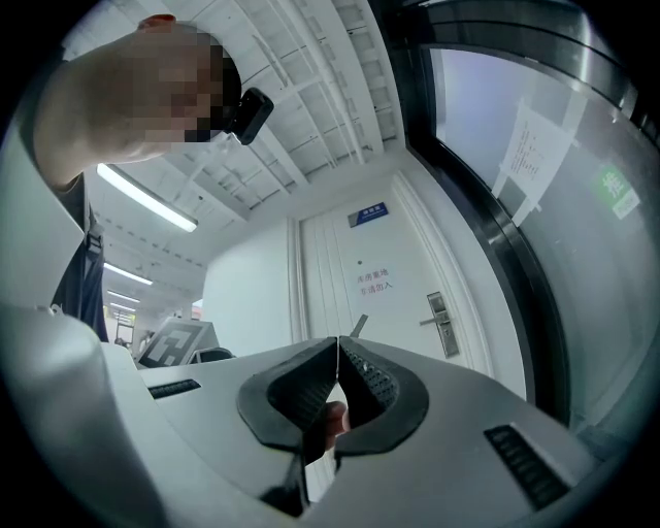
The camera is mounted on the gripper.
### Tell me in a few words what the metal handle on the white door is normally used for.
Opening and closing the door

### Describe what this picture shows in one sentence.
A fisheye view from a gripper shows a person with a pixelated face leaning in at the upper left, with a white door, a glass panel and a white ceiling with strip lights behind.

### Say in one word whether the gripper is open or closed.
Closed

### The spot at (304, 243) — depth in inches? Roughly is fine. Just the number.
46

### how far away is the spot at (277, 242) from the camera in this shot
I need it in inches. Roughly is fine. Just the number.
49

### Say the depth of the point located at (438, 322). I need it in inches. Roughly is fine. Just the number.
25

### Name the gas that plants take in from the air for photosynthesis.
Carbon dioxide

